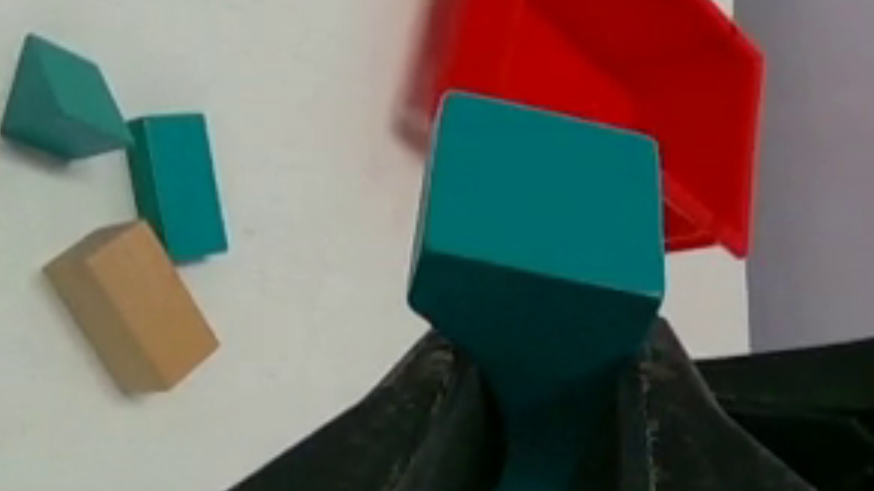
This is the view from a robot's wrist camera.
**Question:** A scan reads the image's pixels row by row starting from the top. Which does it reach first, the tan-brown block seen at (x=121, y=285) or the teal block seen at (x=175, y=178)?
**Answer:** the teal block

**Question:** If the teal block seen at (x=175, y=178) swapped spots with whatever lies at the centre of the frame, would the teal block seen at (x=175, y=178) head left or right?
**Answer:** right

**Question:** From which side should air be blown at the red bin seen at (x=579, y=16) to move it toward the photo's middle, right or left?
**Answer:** right

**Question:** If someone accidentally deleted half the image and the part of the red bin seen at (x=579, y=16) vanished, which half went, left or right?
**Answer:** right

